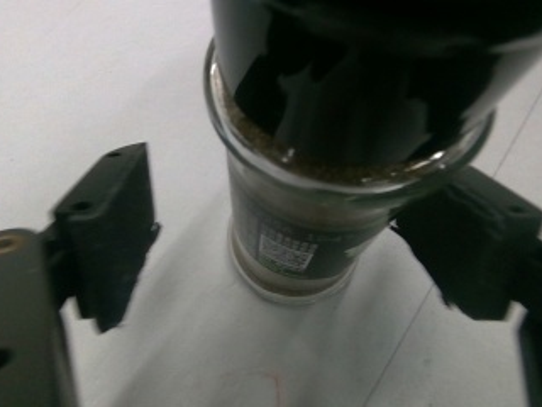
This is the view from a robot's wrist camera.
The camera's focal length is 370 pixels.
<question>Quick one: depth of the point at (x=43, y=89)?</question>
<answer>14.8 cm</answer>
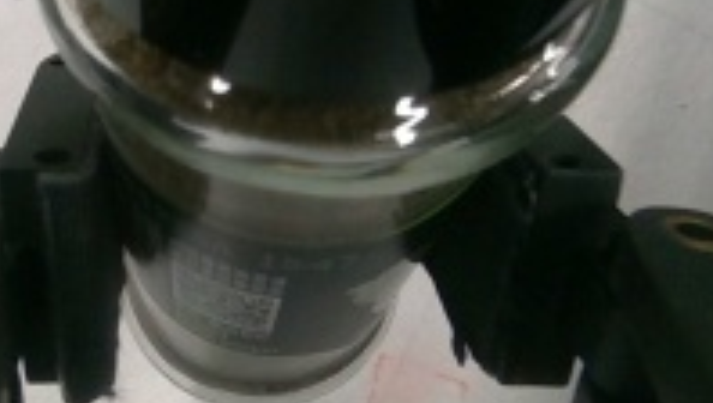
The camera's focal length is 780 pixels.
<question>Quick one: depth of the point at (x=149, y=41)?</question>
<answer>6.5 cm</answer>
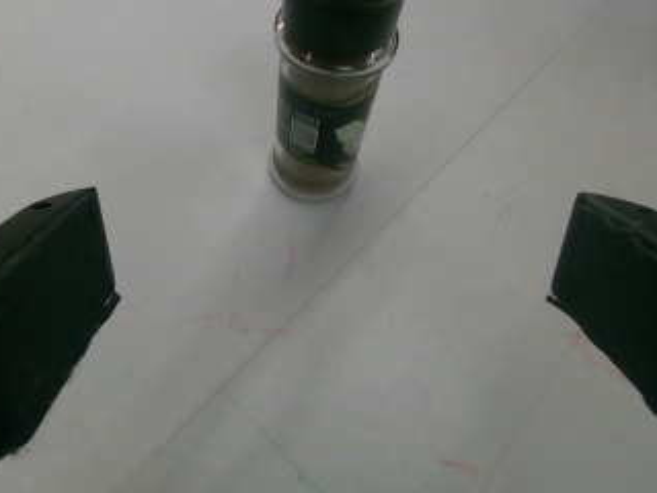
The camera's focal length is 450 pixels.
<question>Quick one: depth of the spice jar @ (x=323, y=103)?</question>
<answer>15.7 cm</answer>
